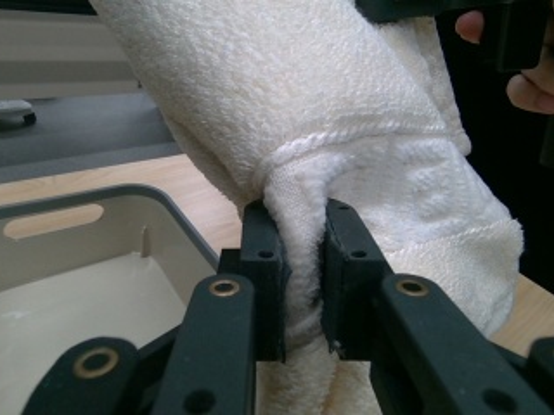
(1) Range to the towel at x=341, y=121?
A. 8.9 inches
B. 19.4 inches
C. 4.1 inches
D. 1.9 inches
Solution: C
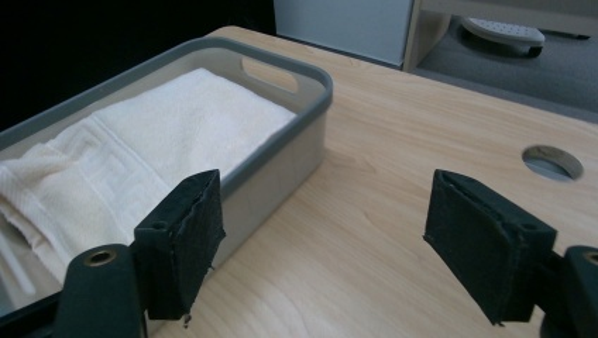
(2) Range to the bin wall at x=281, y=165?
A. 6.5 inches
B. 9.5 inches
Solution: B
